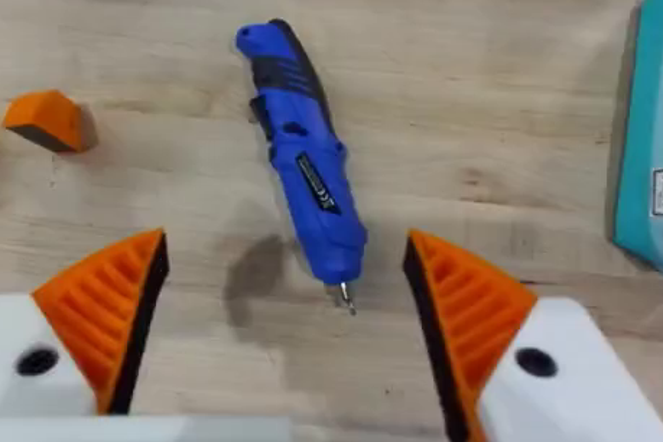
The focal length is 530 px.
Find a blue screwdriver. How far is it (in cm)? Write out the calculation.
Pixel: (306, 184)
Endpoints: (262, 24), (351, 282)
Apparent span = √((351 − 262)² + (282 − 24)²) = 273 px
Real span ≈ 19.9 cm
Depth = focal length × real span / apparent span = 530 × 19.9 / 273 = 38.6 cm
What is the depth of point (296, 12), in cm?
42.8
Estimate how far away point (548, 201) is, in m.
0.409
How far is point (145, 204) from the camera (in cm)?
41.5
